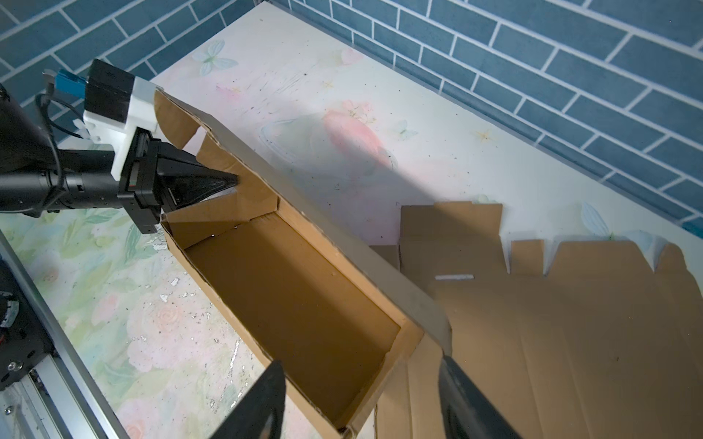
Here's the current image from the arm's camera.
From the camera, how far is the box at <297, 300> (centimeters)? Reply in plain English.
It's about 32.9 cm away.
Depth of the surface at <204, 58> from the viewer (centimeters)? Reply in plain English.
The surface at <204, 58> sits about 57.6 cm away.
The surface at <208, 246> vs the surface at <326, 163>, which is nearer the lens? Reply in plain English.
Looks like the surface at <208, 246>.
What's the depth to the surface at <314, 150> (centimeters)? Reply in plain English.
That's 46.8 cm.
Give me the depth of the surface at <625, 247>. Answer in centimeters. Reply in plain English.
It's about 36.6 cm away.
